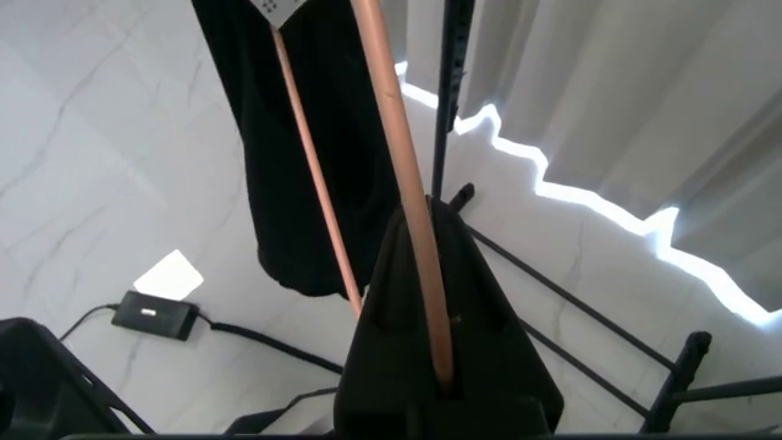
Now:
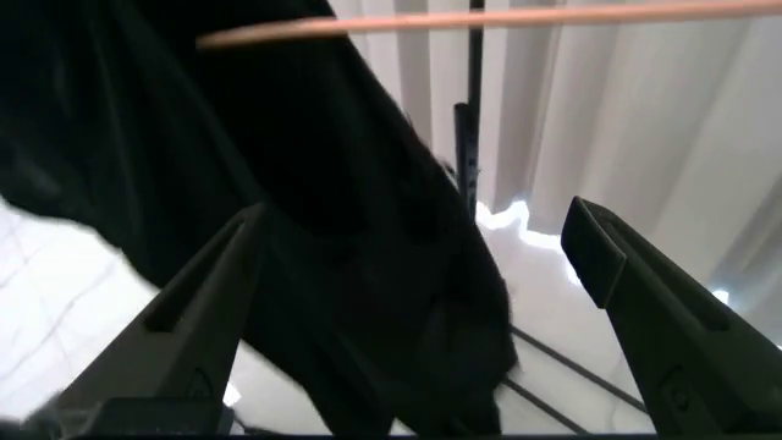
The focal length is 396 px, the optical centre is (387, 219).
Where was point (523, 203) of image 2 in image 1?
[493, 108]
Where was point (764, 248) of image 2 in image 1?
[726, 171]
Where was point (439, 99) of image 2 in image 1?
out of view
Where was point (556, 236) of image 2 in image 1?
[528, 144]
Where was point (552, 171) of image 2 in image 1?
[535, 75]
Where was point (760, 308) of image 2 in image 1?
[706, 226]
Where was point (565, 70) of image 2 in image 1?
out of view
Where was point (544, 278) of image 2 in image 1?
[511, 186]
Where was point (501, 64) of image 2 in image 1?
out of view
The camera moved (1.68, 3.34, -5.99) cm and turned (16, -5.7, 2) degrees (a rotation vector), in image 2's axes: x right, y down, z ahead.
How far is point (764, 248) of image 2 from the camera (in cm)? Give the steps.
Match in image 1: (726, 171)
Lens distortion: too large to triangulate
Estimated depth ~ 85.5 cm
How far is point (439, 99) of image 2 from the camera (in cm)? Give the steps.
Match in image 1: out of view, so can't triangulate
Estimated depth ~ 122.9 cm
